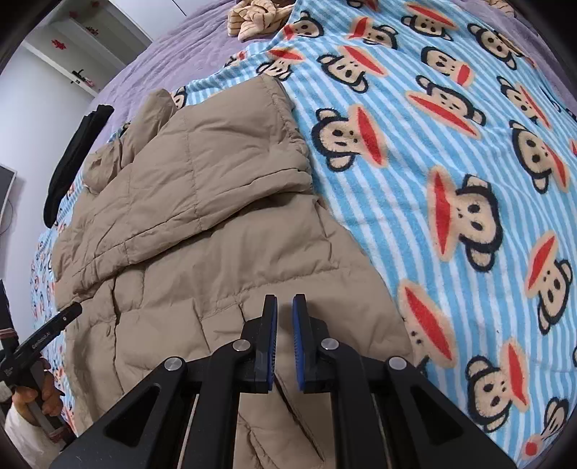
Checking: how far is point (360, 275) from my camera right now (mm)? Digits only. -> 129
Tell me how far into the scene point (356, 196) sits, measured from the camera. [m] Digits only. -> 0.172
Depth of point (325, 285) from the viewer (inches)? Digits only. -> 5.1
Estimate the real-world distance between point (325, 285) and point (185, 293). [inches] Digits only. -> 4.1
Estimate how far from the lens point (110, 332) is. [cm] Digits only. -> 18.0
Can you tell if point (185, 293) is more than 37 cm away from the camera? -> no
